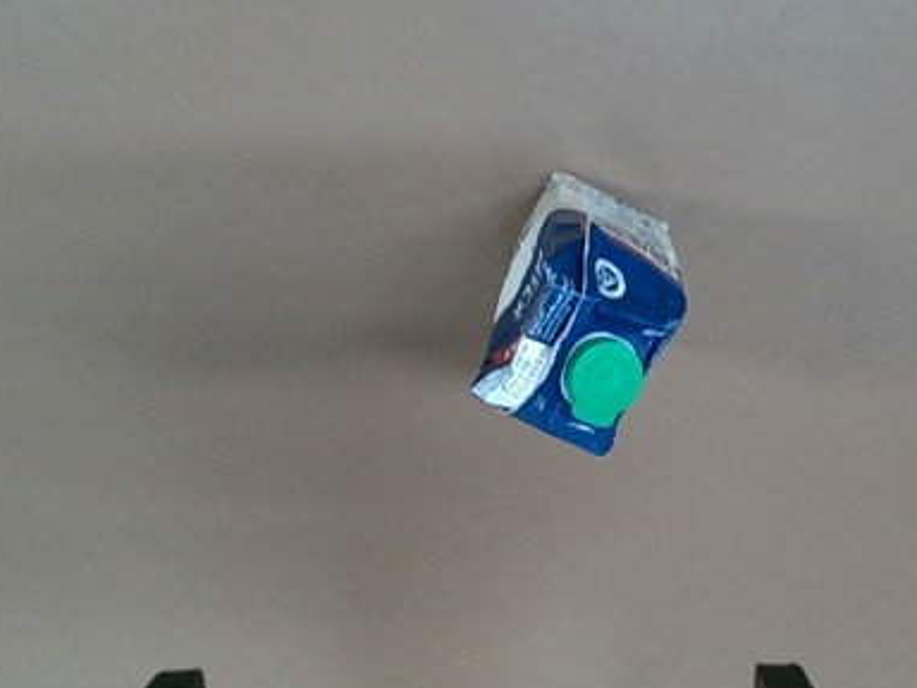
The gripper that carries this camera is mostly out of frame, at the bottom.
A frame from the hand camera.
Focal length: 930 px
How far past the fingertips, in the pointing direction, is the green cap? Tell me briefly.
Answer: About 8.4 inches along the axis.
Which way should you move, and how far in each direction, so you point directly at the green cap? Answer in a sentence.
Answer: That's 1.4 inches right and 1.0 inches up.
